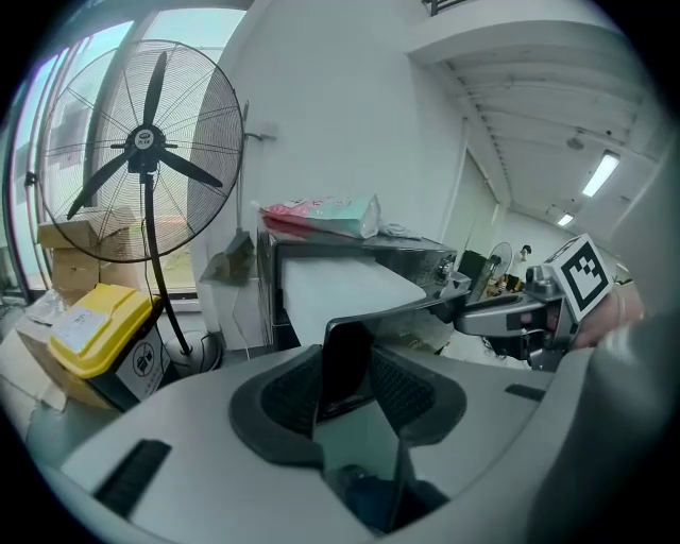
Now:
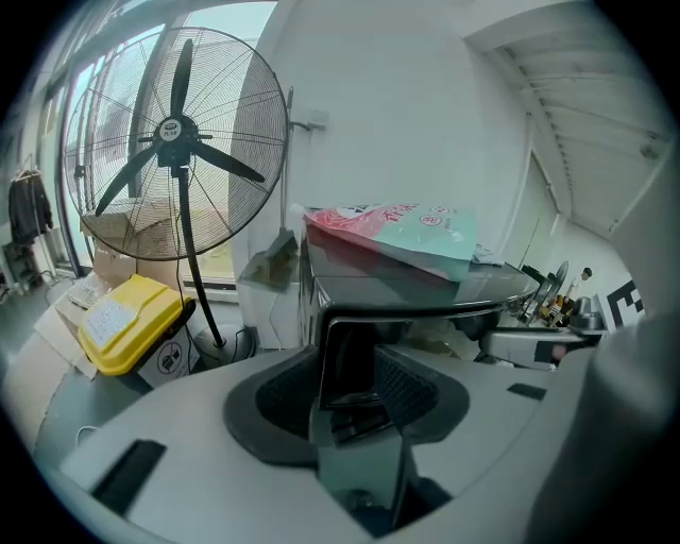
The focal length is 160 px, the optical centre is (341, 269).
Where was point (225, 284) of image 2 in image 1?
[184, 293]
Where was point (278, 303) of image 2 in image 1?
[240, 298]
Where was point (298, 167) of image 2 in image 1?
[251, 173]
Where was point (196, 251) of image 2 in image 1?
[160, 253]
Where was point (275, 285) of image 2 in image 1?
[235, 282]
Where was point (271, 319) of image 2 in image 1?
[234, 315]
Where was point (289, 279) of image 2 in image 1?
[248, 276]
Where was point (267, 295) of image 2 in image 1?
[228, 292]
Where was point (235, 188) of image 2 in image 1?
[194, 194]
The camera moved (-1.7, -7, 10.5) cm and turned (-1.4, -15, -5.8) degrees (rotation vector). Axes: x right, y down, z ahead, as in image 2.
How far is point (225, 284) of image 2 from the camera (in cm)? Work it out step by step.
Match in image 1: (184, 293)
Lens distortion: too large to triangulate
Estimated depth ≈ 110.9 cm
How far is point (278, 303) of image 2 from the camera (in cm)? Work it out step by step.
Match in image 1: (240, 298)
Lens distortion: too large to triangulate
Estimated depth ≈ 71.8 cm
